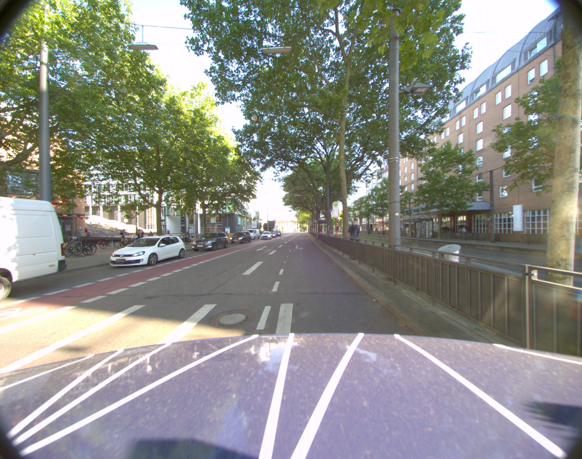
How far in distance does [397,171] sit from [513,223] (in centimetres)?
3580

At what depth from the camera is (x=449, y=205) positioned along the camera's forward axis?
25.7 m

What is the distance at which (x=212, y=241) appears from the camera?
1746 cm

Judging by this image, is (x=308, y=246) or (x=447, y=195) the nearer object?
(x=308, y=246)

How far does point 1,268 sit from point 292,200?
44.3 meters

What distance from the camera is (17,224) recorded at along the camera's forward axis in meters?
5.28

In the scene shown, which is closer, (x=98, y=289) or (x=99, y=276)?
(x=98, y=289)

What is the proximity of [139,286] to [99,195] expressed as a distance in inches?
774

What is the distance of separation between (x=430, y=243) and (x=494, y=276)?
2279cm

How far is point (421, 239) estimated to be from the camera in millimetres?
25752

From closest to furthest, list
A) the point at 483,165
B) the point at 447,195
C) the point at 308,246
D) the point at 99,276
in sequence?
the point at 99,276 < the point at 308,246 < the point at 447,195 < the point at 483,165

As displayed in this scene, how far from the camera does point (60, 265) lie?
241 inches

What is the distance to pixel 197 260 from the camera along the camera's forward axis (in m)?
12.5

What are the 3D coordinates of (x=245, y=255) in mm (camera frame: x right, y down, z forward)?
(-3271, 1650, 14449)

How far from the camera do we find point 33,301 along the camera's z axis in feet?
17.9

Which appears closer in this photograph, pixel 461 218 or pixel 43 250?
pixel 43 250

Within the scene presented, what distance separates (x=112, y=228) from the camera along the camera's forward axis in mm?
51466

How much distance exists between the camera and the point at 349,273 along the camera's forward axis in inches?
274

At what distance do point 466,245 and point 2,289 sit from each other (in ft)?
79.7

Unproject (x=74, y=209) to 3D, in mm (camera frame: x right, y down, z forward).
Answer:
(-12793, -1327, 12002)

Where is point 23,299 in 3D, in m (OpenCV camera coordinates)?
(-7.41, 1.87, 5.63)

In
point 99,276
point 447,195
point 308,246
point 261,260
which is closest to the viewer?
point 99,276

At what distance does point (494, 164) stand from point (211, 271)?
42062mm
